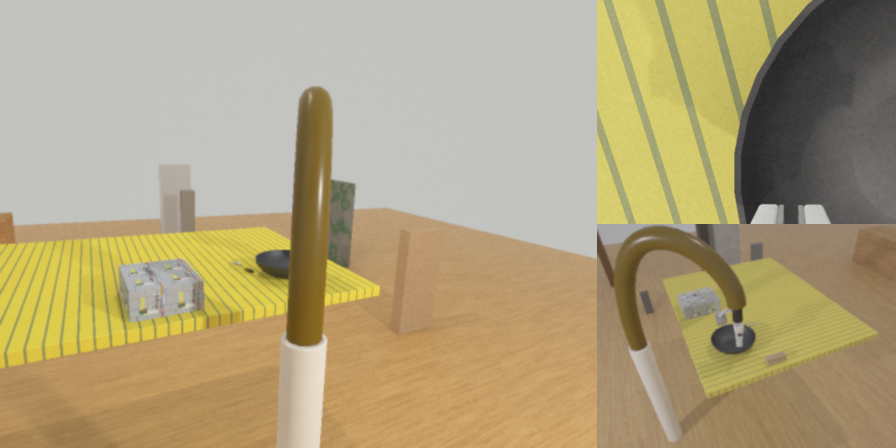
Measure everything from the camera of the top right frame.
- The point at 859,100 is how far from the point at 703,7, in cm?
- 10.0 cm
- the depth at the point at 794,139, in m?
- 0.166 m
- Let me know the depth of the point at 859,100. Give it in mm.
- 171 mm
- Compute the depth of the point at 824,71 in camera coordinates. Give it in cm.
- 16.0 cm
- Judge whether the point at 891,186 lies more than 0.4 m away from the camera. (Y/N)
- N
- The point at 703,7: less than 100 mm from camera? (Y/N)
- N
